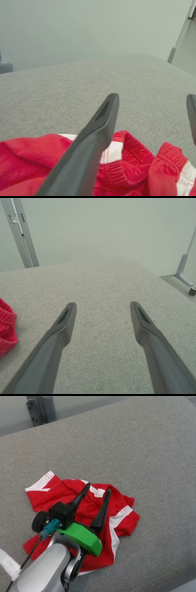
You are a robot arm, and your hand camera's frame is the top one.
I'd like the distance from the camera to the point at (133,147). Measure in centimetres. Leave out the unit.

20.2

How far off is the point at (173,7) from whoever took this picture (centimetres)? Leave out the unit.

86.0

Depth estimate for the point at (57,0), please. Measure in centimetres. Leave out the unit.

58.6

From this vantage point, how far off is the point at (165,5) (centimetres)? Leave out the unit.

82.0

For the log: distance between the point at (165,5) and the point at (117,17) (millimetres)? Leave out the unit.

309

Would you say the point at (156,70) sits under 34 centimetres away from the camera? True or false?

false

